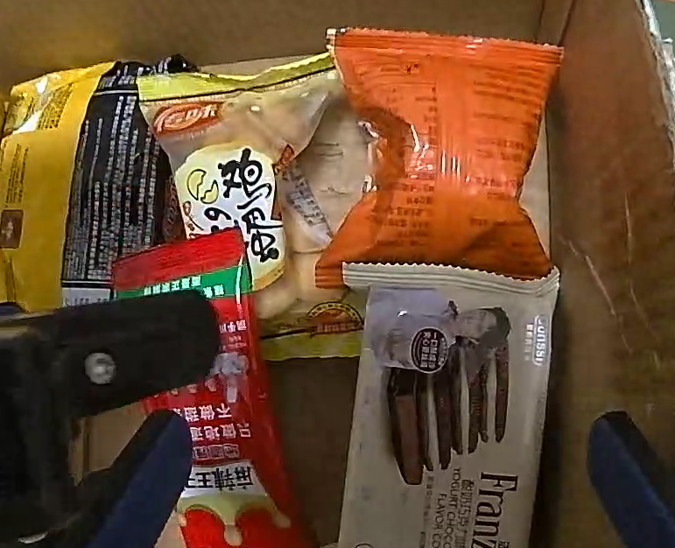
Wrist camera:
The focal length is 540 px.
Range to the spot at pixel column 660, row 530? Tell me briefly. About 75 mm.
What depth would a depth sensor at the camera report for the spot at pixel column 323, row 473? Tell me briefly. Close to 203 mm.
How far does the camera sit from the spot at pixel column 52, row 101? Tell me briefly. The camera is 235 mm from the spot at pixel column 52, row 101.
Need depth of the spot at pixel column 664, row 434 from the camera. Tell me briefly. The spot at pixel column 664, row 434 sits about 105 mm away.
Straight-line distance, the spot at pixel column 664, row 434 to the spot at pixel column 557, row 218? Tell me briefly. It comes to 100 mm.
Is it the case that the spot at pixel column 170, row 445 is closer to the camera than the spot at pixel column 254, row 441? yes
